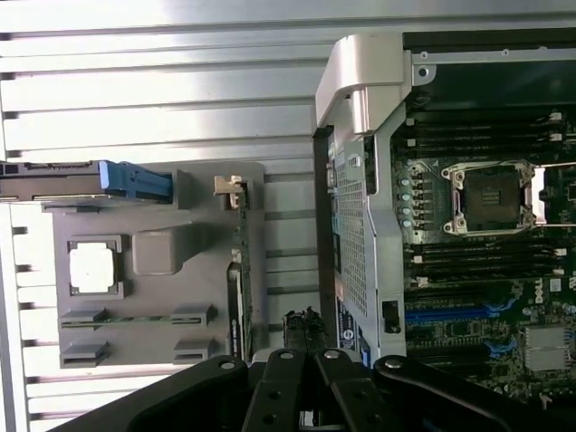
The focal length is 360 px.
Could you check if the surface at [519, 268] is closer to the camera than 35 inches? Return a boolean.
true
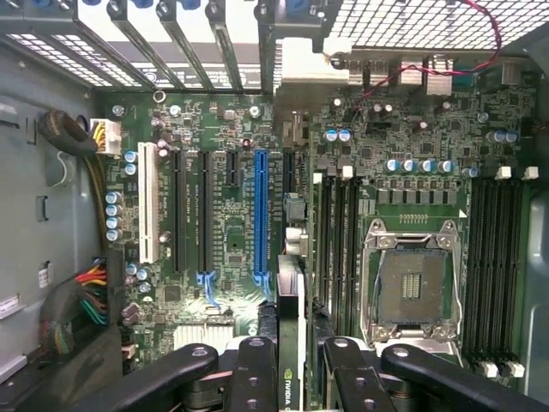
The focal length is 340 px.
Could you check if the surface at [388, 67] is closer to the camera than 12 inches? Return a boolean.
true
